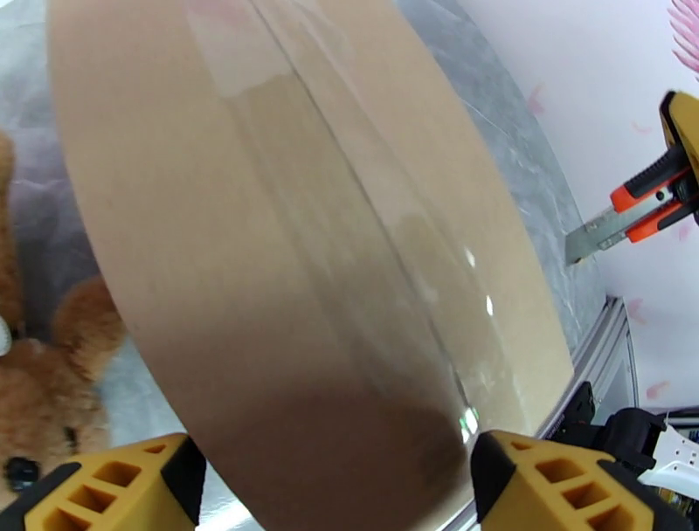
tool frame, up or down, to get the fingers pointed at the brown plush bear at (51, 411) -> down
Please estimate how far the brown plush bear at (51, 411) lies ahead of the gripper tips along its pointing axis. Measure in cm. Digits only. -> 1.7
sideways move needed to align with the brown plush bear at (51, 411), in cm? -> left: 13.7
